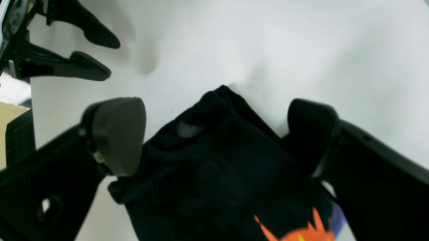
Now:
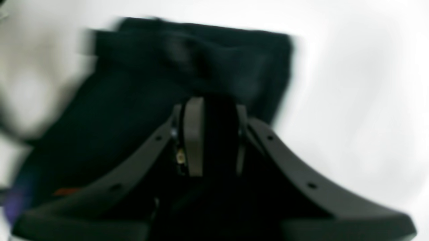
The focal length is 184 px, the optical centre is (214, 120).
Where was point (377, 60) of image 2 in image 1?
out of view
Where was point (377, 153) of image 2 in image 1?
out of view
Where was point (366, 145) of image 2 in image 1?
out of view
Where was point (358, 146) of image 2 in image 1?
out of view
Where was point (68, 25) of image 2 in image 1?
[155, 84]
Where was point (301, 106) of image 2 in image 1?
out of view
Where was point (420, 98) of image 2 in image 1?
out of view
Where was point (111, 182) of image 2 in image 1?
on the gripper
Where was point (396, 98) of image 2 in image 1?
out of view
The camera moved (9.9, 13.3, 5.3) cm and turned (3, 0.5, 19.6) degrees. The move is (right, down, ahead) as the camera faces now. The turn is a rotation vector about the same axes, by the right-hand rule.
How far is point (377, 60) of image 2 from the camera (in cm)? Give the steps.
In image 1: out of view, so can't triangulate
Estimated depth: about 15.0 cm
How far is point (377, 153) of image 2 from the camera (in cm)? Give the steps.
In image 1: out of view, so can't triangulate
Estimated depth: about 13.5 cm
